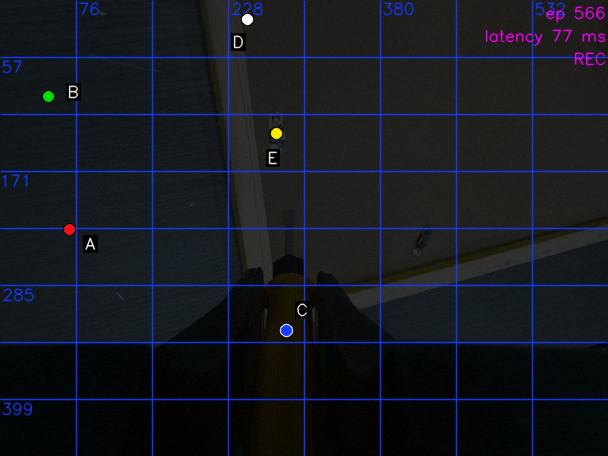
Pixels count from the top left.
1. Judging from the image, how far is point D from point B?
About 10.2 centimeters
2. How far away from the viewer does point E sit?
About 22.6 centimeters
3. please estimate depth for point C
About 11.1 centimeters
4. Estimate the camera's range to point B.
About 19.1 centimeters
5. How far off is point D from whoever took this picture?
About 20.1 centimeters
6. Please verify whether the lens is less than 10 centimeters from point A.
No
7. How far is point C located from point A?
About 16.2 centimeters
